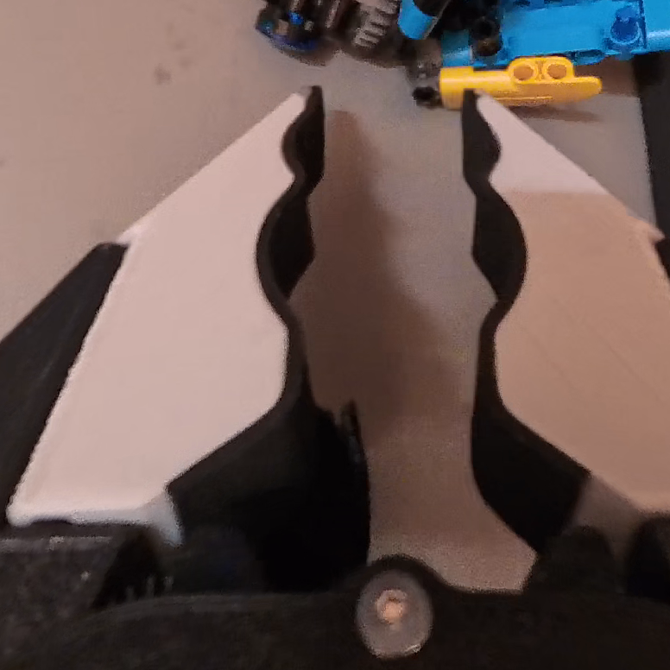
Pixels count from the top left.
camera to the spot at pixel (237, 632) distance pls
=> Approx. 58 mm.
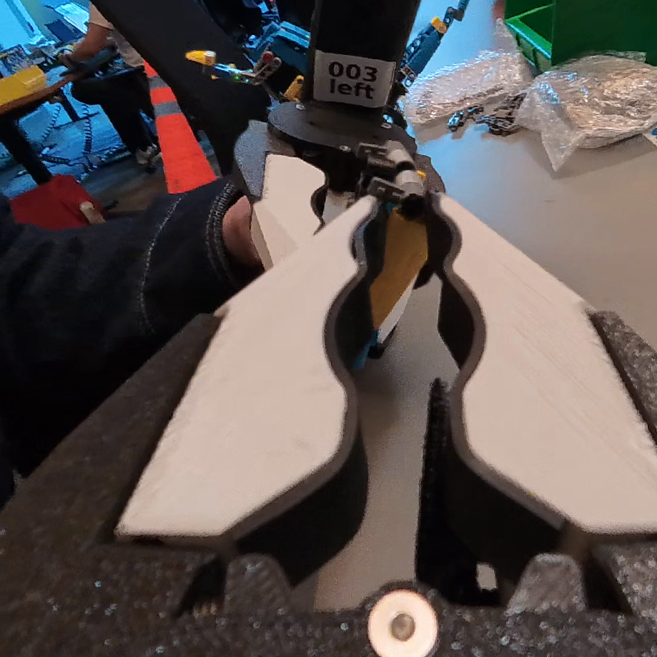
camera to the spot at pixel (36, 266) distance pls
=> Approx. 418 mm.
